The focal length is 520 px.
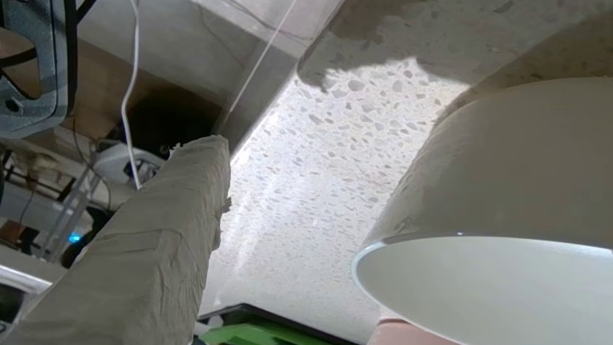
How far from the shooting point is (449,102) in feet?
0.471

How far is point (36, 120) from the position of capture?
27.0cm

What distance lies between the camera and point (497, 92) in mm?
127

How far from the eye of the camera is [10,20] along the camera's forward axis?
0.804 feet

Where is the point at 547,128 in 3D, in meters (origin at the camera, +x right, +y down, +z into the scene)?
(0.051, -0.009, 0.106)

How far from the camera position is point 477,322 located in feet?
0.600

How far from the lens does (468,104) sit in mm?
134

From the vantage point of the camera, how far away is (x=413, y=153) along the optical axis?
0.176 meters

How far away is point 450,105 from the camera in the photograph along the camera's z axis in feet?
0.476
